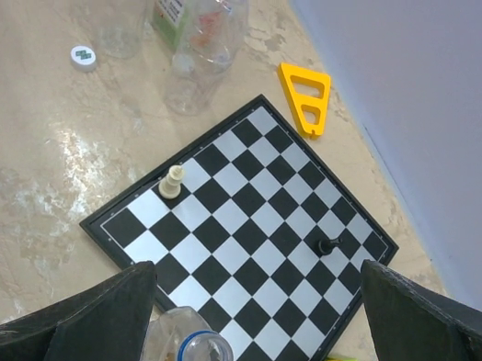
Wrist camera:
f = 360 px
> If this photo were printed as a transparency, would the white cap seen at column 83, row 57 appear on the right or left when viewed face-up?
left
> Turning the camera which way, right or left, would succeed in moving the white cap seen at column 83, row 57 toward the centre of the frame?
left
